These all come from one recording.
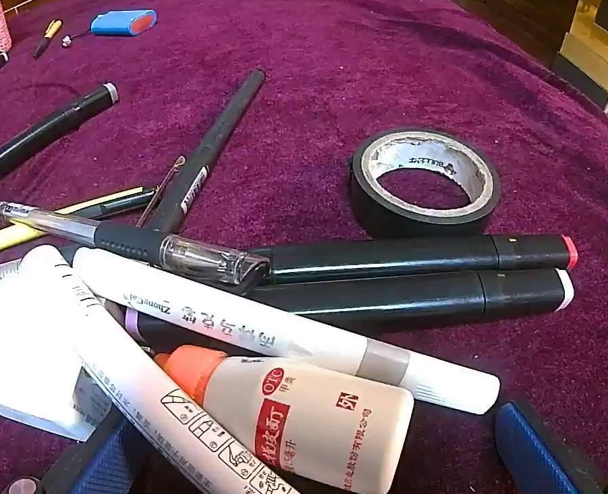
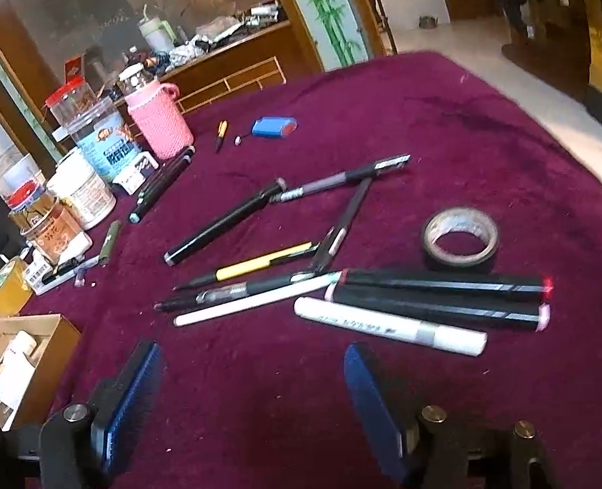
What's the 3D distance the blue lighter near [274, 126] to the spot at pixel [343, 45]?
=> 101.4 centimeters
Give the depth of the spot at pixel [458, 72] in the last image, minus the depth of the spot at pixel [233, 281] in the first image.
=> 34.2 centimeters
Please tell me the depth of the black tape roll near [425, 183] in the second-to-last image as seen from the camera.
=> 17.5 centimeters
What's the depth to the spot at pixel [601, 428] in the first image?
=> 10.0 centimeters
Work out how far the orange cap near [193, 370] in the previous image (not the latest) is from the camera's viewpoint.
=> 10.0 centimeters
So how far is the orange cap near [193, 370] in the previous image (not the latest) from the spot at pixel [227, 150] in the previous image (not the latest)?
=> 12.4 centimeters
